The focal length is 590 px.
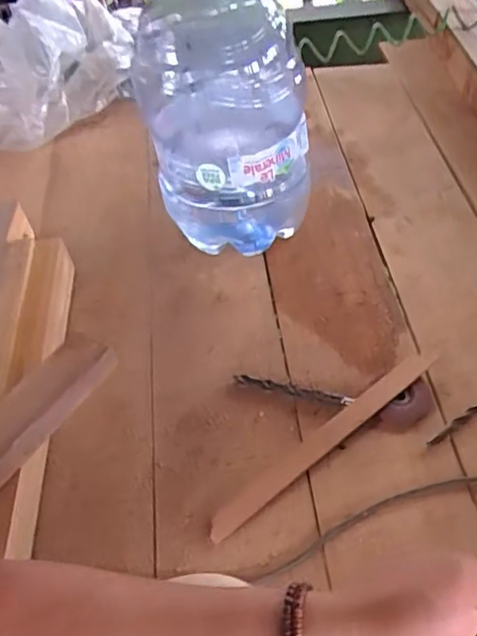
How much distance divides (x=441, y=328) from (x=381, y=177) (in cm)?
36.3

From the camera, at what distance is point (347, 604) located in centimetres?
28.6

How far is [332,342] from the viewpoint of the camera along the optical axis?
857mm

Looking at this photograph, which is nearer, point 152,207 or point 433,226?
point 433,226

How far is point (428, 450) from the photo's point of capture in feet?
2.366

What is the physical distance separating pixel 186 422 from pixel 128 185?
0.628m

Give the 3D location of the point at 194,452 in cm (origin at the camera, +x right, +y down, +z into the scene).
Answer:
(-5.6, 17.5, 75.7)

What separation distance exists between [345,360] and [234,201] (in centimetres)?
29.8

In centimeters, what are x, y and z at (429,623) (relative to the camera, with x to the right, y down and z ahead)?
(9.3, 15.0, 26.7)

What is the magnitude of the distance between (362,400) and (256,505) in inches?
7.93

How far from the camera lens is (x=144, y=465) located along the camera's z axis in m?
0.755

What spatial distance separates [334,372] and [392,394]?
88mm

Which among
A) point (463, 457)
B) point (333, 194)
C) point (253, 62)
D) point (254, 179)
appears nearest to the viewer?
point (463, 457)

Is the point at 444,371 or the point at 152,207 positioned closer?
the point at 444,371

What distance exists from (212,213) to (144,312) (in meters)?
0.187

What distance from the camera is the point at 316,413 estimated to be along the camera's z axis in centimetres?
77.3

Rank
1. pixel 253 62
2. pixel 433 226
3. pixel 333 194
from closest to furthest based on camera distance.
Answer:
pixel 253 62 → pixel 433 226 → pixel 333 194

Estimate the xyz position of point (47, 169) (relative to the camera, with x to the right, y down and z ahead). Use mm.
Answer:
(-391, -301, 1318)

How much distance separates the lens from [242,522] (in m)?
0.685

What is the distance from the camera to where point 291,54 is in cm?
82.4

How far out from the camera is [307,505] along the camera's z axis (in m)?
0.687

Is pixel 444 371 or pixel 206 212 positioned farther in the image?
pixel 206 212

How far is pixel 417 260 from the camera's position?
3.064 feet
